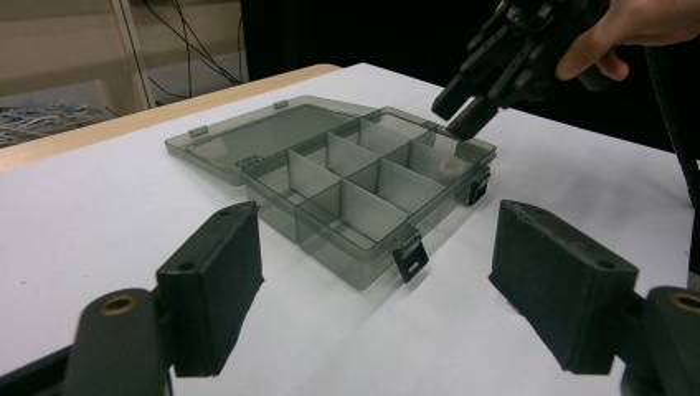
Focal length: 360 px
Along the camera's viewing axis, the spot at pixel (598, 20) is 9.8 inches out.
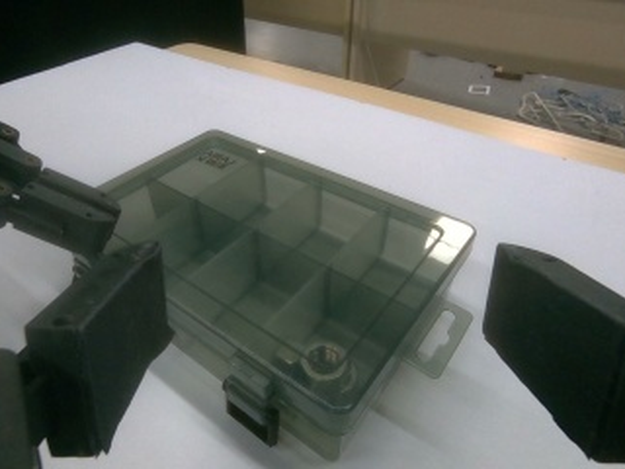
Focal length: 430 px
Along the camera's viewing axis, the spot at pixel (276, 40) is 105.4 inches out.
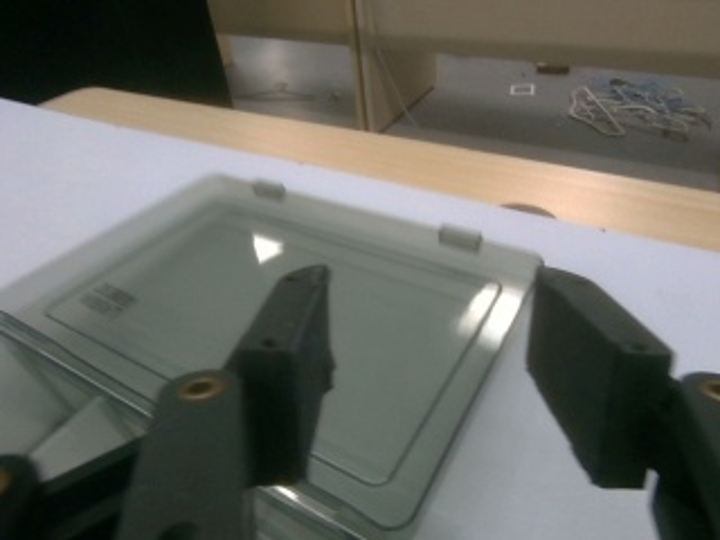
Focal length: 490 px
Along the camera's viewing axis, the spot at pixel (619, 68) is 51.8 inches out.
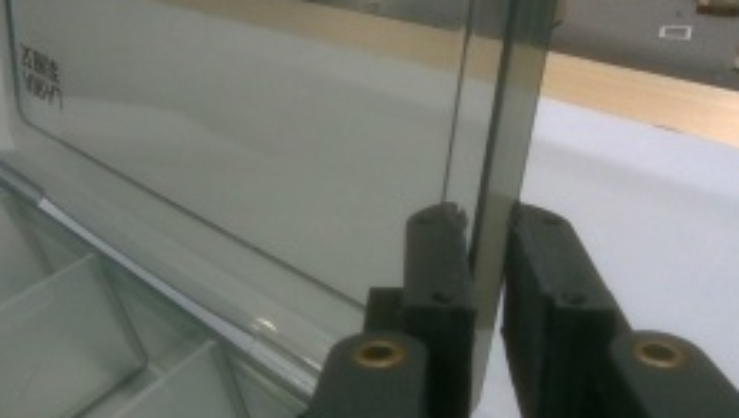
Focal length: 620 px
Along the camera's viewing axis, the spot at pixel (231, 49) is 5.4 inches out.
